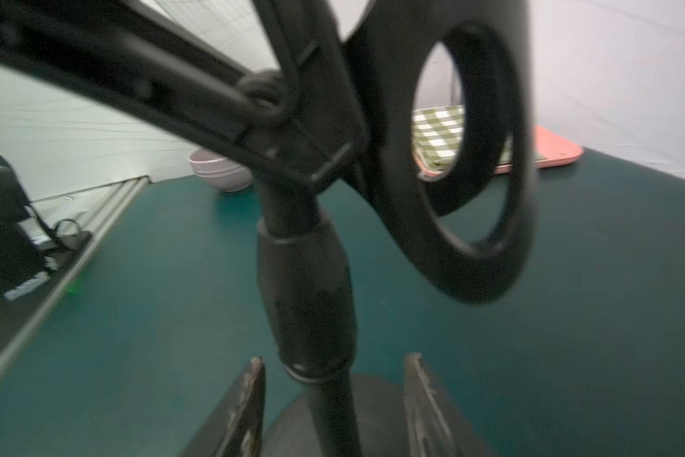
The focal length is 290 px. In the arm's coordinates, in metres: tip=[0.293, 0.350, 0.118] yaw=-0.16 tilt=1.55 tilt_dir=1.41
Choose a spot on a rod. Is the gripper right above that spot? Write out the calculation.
Rod: pixel (306, 287)
Where the gripper would land: (329, 374)
Error right in the picture ≈ -0.002 m
Error up in the picture ≈ -0.008 m (measured parallel to the ground, though from here the point appears above the landing spot)
Picture right, in the arm's axes = (cos(yaw), sin(yaw)) = (cos(-0.16), sin(-0.16)) = (0.987, -0.159)
Picture up, in the arm's axes = (-sin(yaw), cos(yaw)) = (0.159, 0.987)
Move = error right · picture right + error up · picture up = -0.002 · (0.987, -0.159) + (-0.008) · (0.159, 0.987) = (-0.003, -0.008) m
Target = tip + move = (0.293, 0.350) + (-0.003, -0.008) = (0.290, 0.342) m
Distance to move = √((-0.003)² + (-0.008)²) = 0.009 m
Lined up (within 0.02 m)? 0.009 < 0.02, so yes
